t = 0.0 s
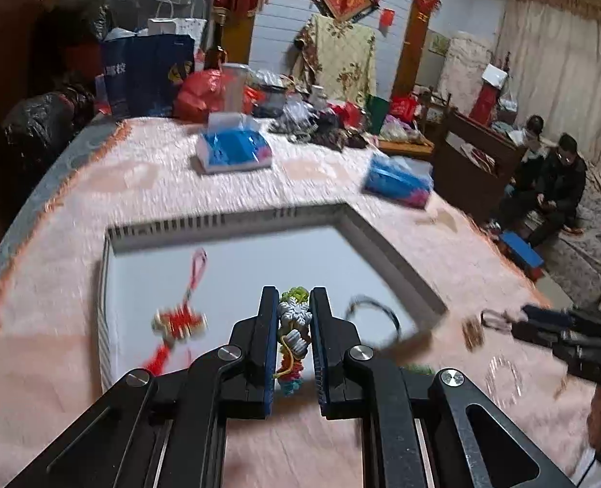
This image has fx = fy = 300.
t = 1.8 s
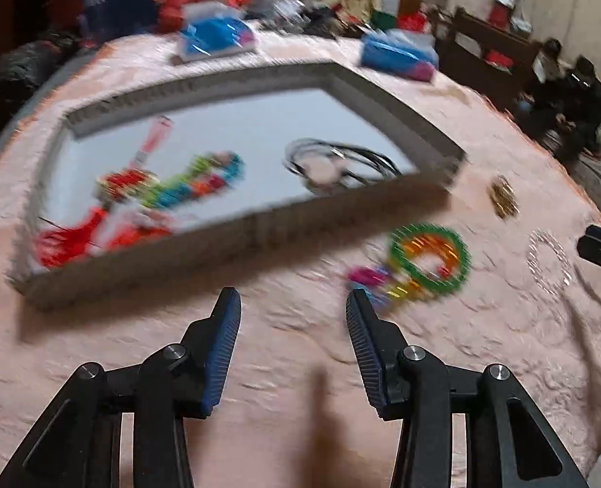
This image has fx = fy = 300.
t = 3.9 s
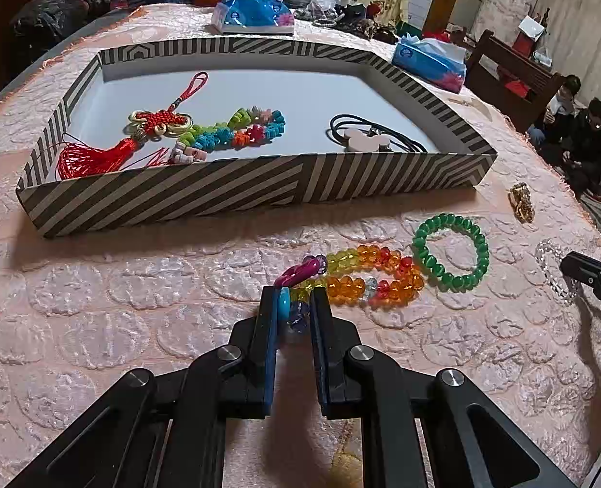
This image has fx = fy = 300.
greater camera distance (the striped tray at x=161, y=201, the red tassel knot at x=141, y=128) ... The red tassel knot
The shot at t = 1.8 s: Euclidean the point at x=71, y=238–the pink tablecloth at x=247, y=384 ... 0.14 m
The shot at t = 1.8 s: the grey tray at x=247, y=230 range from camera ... 0.16 m
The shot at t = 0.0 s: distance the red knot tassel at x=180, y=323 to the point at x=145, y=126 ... 0.60 m
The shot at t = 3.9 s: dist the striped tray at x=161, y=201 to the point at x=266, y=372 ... 0.10 m
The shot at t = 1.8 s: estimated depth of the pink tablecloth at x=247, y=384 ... 0.13 m
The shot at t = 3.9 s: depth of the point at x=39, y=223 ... 0.11 m
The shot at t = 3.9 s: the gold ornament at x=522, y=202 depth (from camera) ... 0.23 m
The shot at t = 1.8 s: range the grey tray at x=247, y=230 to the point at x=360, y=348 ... 0.09 m
